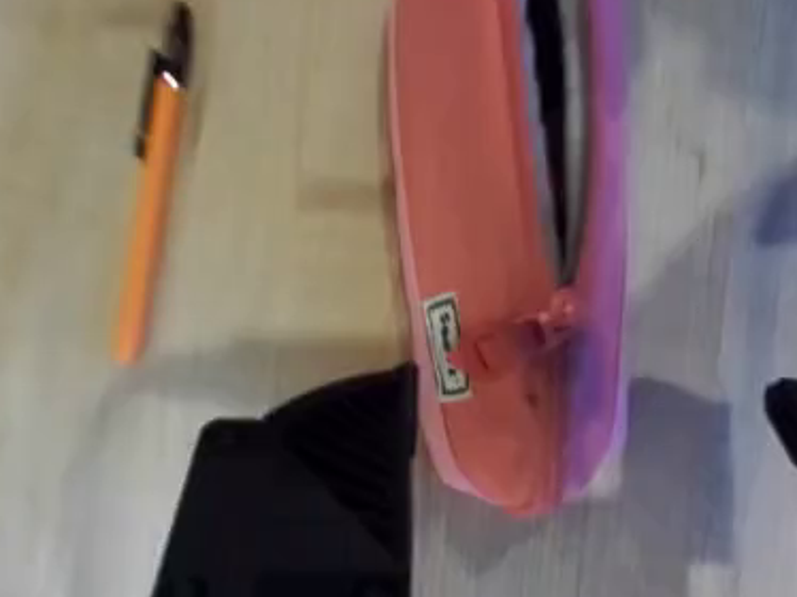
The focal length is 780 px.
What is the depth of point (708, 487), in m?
0.316
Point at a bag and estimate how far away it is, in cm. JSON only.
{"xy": [503, 33], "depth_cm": 22.8}
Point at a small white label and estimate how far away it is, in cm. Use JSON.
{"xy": [442, 305], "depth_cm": 26.0}
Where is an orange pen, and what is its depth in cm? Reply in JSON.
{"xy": [163, 103], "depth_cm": 30.9}
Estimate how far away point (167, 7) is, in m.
0.320
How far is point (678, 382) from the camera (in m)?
0.320
